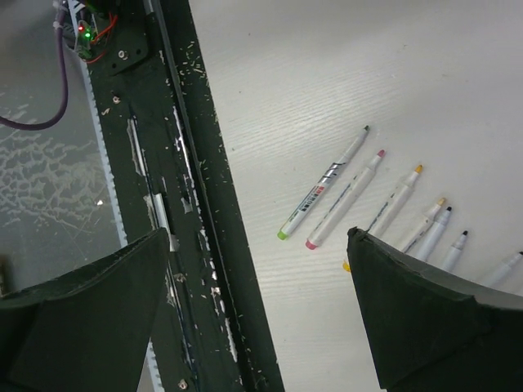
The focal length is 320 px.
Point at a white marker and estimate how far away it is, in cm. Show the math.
Location: (362, 180)
Edges: (309, 247), (383, 151)
Apparent size = √((383 − 309)² + (247 − 151)²) = 121 px
Physical size ≈ 10.9 cm
Distance = focal length × physical size / apparent size = 320 × 10.9 / 121 = 28.8 cm
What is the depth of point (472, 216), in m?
0.256
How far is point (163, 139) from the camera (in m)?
0.371
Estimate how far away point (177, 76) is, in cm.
37.9
